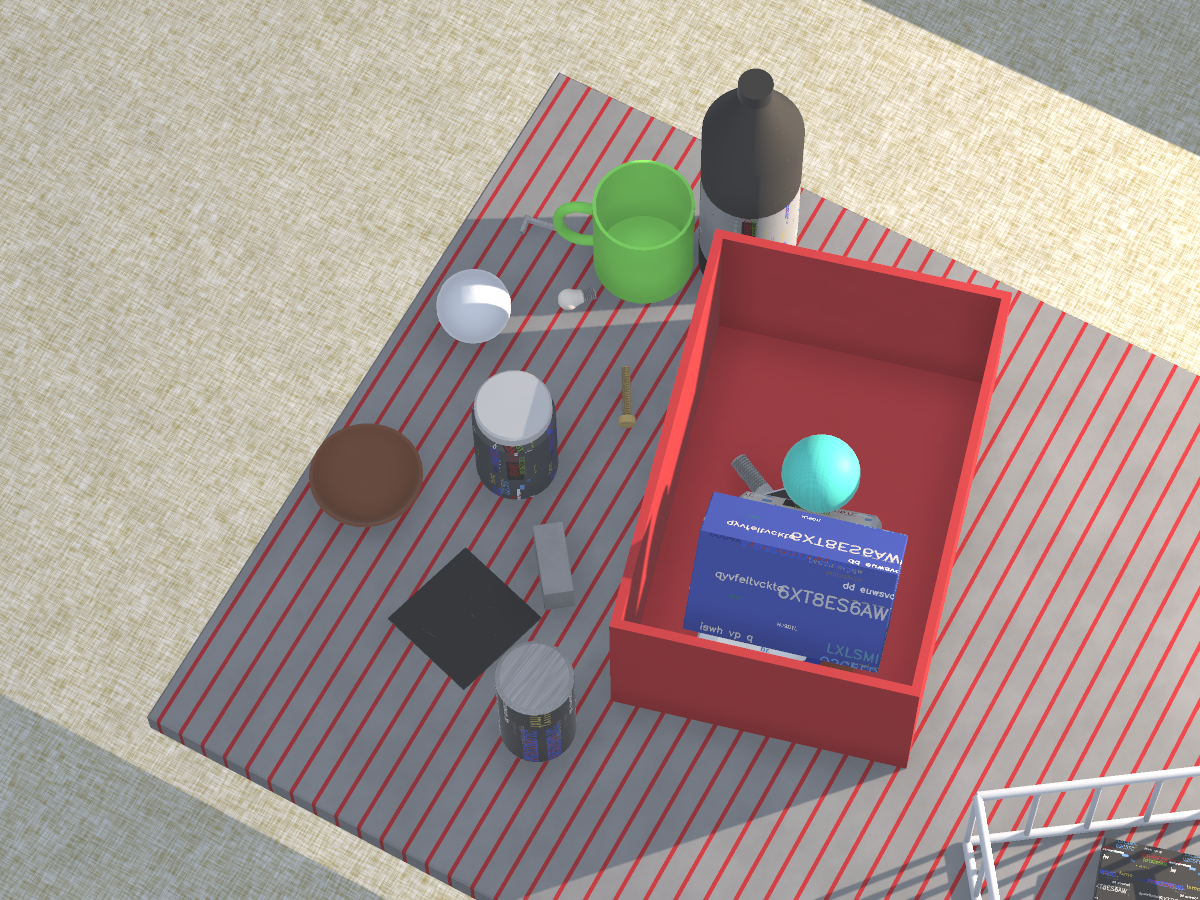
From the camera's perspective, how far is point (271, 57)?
4305 millimetres

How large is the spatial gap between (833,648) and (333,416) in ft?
3.569

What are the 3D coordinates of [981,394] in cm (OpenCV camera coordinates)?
(32.1, -4.7, 321.5)

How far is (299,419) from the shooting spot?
4.116 meters

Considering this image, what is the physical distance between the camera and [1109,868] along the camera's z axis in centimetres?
318.6

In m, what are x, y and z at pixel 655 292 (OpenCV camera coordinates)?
(0.050, -0.141, 3.428)

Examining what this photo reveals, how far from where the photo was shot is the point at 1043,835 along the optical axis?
10.570 feet

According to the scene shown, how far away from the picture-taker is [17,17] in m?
4.331

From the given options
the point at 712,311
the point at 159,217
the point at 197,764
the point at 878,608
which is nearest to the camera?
the point at 878,608

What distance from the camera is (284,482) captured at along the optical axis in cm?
408.5

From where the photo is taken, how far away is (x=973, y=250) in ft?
13.758

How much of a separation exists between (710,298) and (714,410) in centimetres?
14.3

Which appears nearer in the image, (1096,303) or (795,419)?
(795,419)

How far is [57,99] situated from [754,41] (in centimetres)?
78.7

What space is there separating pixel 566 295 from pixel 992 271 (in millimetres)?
886

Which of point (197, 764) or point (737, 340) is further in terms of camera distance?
point (197, 764)

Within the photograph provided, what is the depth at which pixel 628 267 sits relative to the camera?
133.29 inches
